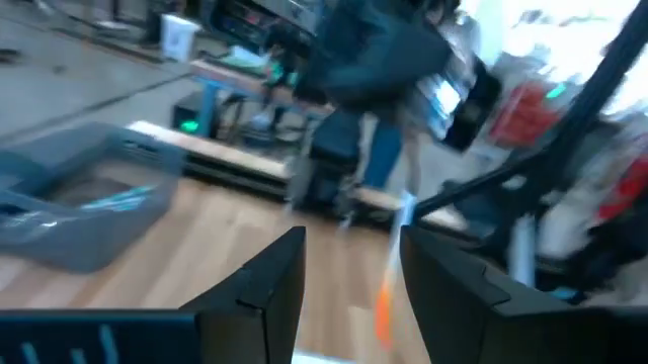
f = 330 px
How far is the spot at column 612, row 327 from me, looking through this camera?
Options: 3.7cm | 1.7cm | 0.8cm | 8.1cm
3.7cm
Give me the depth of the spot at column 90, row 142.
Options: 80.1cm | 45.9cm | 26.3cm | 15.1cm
45.9cm
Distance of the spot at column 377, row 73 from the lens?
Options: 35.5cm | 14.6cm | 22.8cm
14.6cm
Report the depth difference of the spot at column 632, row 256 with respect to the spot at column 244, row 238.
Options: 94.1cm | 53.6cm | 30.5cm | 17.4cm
17.4cm
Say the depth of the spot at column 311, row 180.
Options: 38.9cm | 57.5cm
57.5cm
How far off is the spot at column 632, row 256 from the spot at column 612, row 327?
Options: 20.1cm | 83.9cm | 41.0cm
83.9cm
